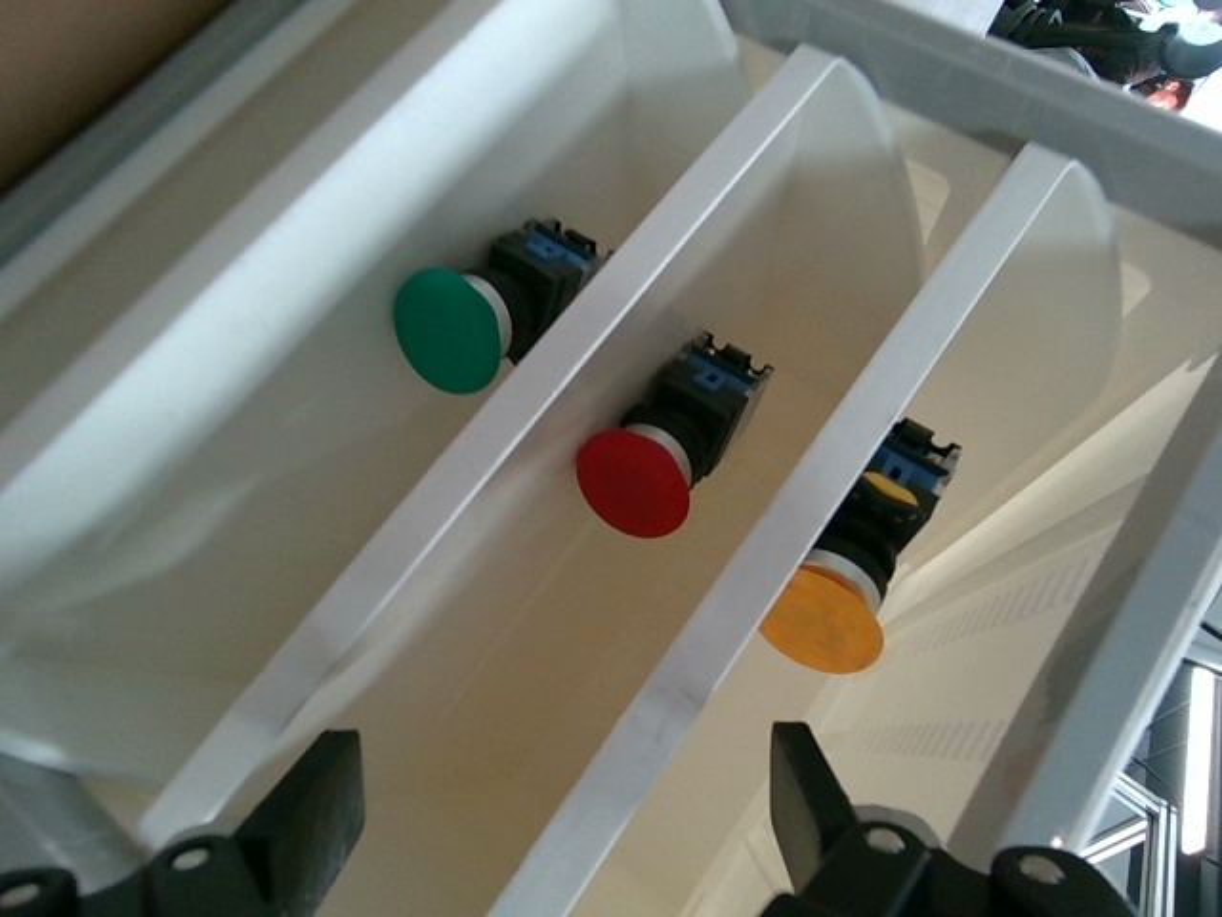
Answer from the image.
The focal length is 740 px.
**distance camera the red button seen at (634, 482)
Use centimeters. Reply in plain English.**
The range from the camera to the red button seen at (634, 482) is 22.5 centimeters.

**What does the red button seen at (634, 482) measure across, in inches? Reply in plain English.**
The physical width of the red button seen at (634, 482) comes out to 1.6 inches.

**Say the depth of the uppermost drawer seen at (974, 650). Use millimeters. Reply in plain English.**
The uppermost drawer seen at (974, 650) has a depth from the camera of 211 millimeters.

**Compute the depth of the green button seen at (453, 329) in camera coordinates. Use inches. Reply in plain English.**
Along the camera's viewing axis, the green button seen at (453, 329) is 8.4 inches out.

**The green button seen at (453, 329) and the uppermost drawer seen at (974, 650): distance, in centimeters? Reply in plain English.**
In the real scene, the green button seen at (453, 329) and the uppermost drawer seen at (974, 650) are separated by 17.6 centimeters, point to point.

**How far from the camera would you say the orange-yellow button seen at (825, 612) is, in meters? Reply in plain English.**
The orange-yellow button seen at (825, 612) has a depth from the camera of 0.204 meters.

